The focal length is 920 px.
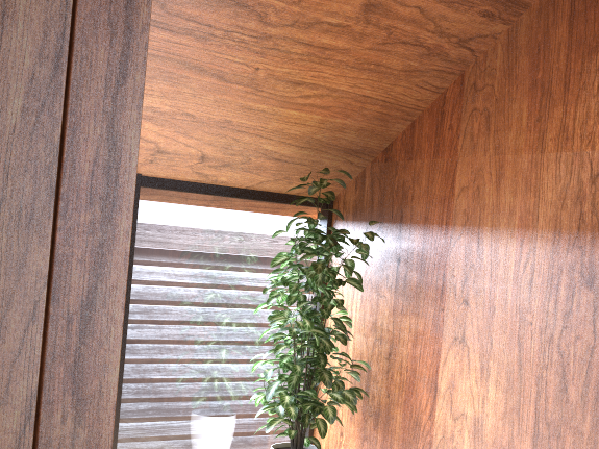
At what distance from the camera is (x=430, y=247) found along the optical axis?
4.50m

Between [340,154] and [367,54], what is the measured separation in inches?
32.0

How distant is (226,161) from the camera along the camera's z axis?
185 inches

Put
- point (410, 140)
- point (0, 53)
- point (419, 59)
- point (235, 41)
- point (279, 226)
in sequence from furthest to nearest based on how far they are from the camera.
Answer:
point (279, 226)
point (410, 140)
point (419, 59)
point (235, 41)
point (0, 53)

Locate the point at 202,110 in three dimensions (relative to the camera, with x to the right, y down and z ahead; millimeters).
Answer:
(-441, -519, 4282)

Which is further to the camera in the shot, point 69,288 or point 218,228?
point 218,228

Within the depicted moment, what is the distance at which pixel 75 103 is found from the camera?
140 cm

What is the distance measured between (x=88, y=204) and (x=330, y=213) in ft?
12.7

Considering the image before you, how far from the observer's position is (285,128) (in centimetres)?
454

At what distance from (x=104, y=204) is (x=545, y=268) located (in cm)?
278

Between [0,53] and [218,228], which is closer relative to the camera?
[0,53]

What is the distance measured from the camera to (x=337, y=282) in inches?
179

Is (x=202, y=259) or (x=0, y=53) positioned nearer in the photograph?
(x=0, y=53)

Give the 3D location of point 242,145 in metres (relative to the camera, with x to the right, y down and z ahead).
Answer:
(-0.28, -0.39, 4.60)

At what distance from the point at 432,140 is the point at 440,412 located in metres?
1.33

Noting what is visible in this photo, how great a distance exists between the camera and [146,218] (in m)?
4.70

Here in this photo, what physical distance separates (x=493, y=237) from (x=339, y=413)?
4.85ft

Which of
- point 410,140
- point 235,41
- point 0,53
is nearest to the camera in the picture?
point 0,53

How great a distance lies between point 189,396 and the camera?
15.9ft

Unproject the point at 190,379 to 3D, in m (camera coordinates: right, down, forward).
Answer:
(-0.57, 0.81, 4.85)

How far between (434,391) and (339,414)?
0.82 meters

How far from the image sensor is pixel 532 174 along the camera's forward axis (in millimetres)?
3961

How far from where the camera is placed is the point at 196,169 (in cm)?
471
